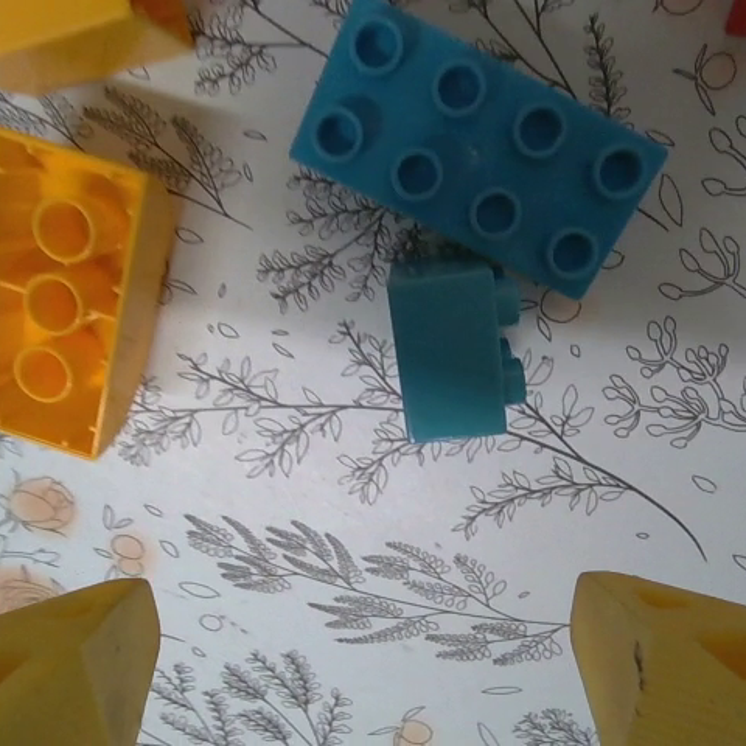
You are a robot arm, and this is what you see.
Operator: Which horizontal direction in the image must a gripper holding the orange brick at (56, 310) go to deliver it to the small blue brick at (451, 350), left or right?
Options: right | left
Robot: right
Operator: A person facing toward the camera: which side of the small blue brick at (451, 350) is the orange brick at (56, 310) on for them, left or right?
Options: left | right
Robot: right
